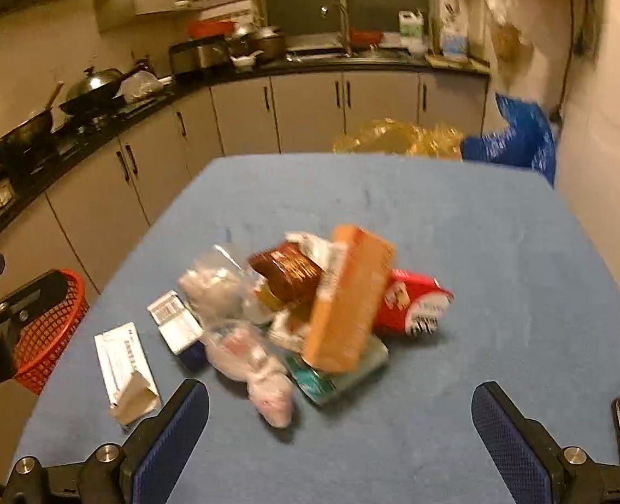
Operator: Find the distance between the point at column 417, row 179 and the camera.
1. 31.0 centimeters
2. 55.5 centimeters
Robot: 2
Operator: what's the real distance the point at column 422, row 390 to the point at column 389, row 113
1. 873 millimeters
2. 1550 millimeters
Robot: 2
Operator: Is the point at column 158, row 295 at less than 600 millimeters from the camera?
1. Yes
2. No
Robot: 1
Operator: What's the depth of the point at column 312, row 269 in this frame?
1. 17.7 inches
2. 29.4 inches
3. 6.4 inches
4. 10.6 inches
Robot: 4
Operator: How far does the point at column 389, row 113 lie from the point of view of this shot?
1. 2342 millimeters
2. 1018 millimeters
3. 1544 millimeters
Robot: 3
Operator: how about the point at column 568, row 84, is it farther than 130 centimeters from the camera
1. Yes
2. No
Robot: 2
